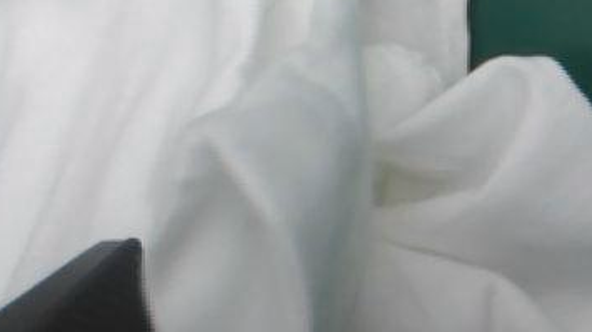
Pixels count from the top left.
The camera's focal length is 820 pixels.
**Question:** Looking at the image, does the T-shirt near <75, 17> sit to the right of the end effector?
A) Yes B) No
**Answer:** B) No

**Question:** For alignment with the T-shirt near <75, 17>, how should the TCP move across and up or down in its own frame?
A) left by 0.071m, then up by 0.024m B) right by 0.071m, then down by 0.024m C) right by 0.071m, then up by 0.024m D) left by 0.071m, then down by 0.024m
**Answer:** A) left by 0.071m, then up by 0.024m

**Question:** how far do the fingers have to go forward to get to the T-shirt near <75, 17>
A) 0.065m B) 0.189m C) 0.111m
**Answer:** A) 0.065m

